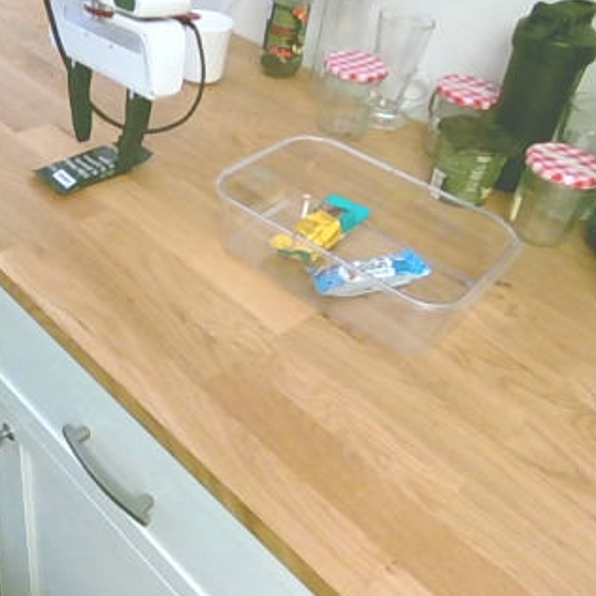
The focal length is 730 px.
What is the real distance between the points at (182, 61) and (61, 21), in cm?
17.3
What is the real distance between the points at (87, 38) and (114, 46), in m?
0.048
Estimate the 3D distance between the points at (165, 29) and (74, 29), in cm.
14.0
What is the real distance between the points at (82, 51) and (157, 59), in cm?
13.0
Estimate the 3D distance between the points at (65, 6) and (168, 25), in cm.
15.8
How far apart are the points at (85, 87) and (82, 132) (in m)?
0.055
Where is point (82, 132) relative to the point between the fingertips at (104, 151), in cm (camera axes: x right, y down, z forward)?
-2.9, -2.5, 1.6
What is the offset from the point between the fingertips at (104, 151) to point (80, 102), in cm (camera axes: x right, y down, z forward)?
-2.7, -5.6, -0.6
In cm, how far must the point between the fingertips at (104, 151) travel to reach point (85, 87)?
7.5
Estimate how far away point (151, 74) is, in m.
0.719
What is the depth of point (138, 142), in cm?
80.8
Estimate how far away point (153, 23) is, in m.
0.707
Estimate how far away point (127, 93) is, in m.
0.773
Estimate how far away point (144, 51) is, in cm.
72.2
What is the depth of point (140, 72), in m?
0.736
